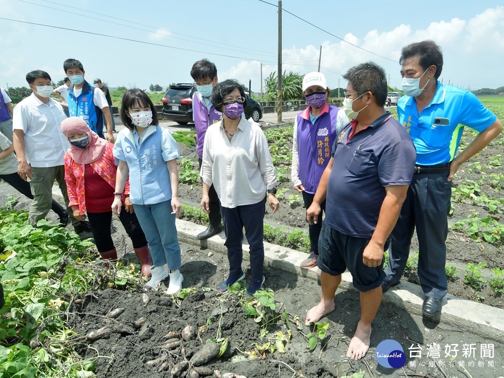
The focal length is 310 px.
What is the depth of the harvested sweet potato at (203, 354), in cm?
209.6
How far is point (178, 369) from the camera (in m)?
2.016
